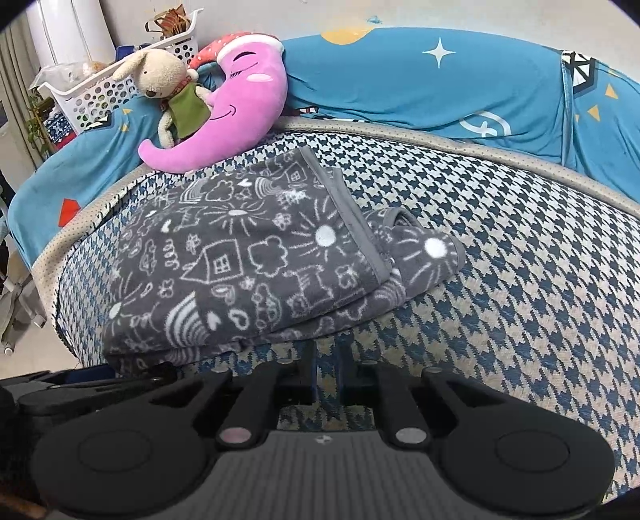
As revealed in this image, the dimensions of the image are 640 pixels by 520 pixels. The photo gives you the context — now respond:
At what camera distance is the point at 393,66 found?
1.192 feet

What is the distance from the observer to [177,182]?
1.321ft

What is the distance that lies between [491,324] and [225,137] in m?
0.43

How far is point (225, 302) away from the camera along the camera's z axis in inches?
7.31

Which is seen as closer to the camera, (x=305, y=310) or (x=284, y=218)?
(x=305, y=310)

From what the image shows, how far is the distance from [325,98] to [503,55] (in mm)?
321

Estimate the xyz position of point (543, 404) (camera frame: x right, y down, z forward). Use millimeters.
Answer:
(152, 88, 150)

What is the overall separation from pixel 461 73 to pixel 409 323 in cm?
35.3

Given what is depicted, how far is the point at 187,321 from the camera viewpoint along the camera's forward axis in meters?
0.18

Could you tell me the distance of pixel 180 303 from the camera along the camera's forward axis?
7.37 inches

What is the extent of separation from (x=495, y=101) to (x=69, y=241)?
697 mm

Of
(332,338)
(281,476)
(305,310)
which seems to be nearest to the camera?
(281,476)

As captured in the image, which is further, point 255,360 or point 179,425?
point 255,360

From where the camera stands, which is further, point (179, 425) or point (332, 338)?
point (332, 338)

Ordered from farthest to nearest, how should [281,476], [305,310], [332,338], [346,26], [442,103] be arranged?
[346,26] > [442,103] > [332,338] > [305,310] > [281,476]

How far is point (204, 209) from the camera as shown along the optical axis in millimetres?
239

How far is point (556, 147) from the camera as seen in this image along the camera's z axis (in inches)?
10.69

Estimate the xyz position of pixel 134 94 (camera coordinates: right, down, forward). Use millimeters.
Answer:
(-430, -417, 478)

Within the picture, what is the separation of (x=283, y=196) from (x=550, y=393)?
25.7 cm

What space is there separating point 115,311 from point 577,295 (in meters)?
0.39

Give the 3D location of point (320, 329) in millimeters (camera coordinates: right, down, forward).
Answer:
(-2, 36, 207)

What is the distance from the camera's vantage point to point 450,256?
200 mm

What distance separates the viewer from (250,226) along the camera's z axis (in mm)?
223
